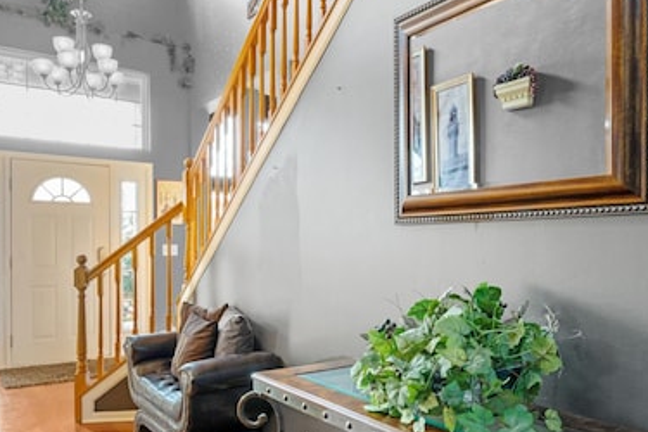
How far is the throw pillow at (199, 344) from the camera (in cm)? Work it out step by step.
Edges: (191, 303), (176, 376)
Real span ~ 41.2 cm
Apparent span = sqrt((191 - 176)**2 + (376 - 303)**2) = 75 px
Focal length ~ 570 px
Distance from the camera = focal length * real span / apparent span = 570 * 41.2 / 75 = 313.1 cm
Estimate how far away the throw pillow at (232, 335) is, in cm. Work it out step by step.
Edges: (227, 305), (227, 356)
Real span ~ 26.6 cm
Apparent span = 356 - 305 = 51 px
Distance from the camera = focal length * real span / apparent span = 570 * 26.6 / 51 = 297.3 cm
